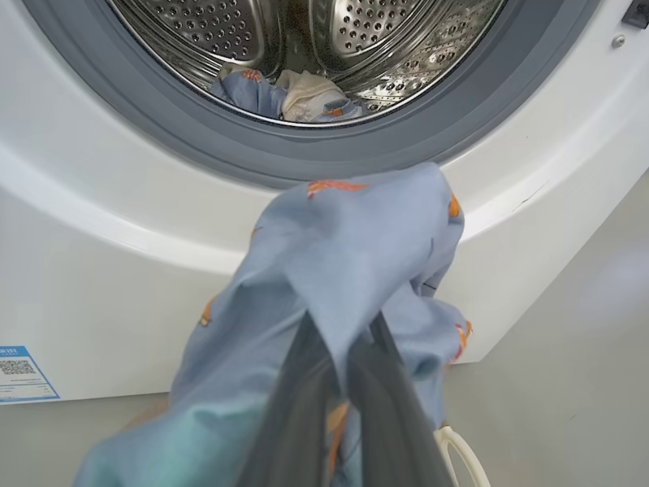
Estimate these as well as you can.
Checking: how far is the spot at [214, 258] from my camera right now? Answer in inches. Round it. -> 12in
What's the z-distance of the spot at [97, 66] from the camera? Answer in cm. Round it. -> 20cm
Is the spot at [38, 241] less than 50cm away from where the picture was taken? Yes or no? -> yes
